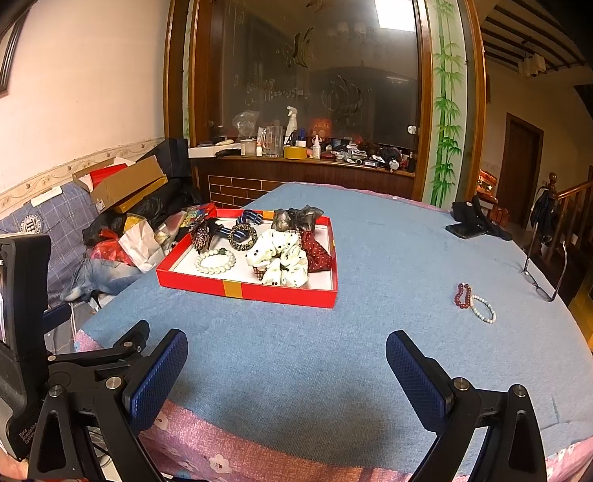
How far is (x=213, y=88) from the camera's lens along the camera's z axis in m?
1.24

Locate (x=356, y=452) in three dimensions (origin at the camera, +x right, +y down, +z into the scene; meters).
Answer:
(0.053, 0.173, 0.138)

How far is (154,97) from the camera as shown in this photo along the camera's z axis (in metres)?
1.33

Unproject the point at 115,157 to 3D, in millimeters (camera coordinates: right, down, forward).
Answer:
(-1132, -564, 1147)

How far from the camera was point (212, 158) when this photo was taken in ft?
4.08

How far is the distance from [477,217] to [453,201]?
1.349 ft

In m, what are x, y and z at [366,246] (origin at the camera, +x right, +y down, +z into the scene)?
(0.143, 0.009, 0.479)

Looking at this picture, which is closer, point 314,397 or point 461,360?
point 314,397

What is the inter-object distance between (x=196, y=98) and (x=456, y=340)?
5.119ft

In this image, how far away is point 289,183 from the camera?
0.91 metres

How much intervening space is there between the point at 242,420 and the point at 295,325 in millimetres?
137

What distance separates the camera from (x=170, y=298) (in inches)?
12.00

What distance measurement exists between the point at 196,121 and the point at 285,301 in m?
1.35

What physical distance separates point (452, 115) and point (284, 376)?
122.4 cm

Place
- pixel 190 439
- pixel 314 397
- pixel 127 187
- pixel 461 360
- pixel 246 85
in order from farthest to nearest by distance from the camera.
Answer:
pixel 246 85 > pixel 127 187 > pixel 461 360 > pixel 314 397 > pixel 190 439

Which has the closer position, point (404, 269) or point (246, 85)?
point (404, 269)

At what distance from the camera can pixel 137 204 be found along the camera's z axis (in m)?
0.94

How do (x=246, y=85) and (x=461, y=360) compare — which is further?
(x=246, y=85)

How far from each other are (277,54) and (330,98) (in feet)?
1.33

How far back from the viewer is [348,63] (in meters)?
0.93

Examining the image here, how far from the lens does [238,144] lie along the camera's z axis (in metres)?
1.20

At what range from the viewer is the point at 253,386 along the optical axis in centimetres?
20.0

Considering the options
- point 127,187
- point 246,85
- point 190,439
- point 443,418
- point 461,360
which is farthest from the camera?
point 246,85
